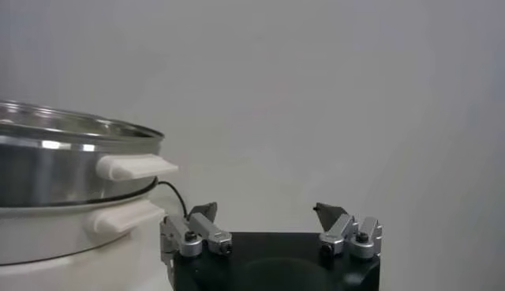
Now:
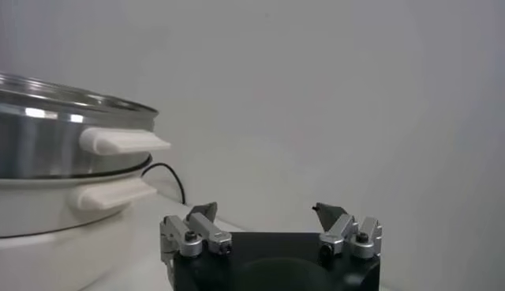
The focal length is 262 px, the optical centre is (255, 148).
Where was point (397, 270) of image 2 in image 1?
[400, 275]
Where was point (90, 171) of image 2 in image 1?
[102, 195]
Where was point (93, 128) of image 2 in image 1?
[107, 156]
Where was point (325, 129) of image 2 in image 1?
[322, 141]
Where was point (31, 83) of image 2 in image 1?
[41, 110]
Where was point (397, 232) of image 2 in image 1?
[397, 237]
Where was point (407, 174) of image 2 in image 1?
[403, 181]
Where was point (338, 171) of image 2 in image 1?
[337, 181]
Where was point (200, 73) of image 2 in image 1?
[198, 92]
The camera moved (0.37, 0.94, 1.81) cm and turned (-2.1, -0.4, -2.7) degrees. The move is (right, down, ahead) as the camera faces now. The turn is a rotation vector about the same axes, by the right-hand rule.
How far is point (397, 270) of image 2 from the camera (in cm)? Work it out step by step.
Match in image 1: (400, 275)
Lens distortion: small
Corrected for the turn = (400, 275) rotated by (2.1, 0.4, 2.7) degrees = (394, 270)
Disparity in x = 394 - 397 = -3 px, too small to triangulate
Estimated depth ≈ 46.3 cm
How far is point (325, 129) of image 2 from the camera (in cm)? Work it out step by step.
Match in image 1: (322, 141)
Lens distortion: small
Corrected for the turn = (322, 141) rotated by (2.1, 0.4, 2.7) degrees = (325, 135)
Disparity in y = 135 - 129 = 6 px, too small to triangulate
Estimated depth ≈ 51.1 cm
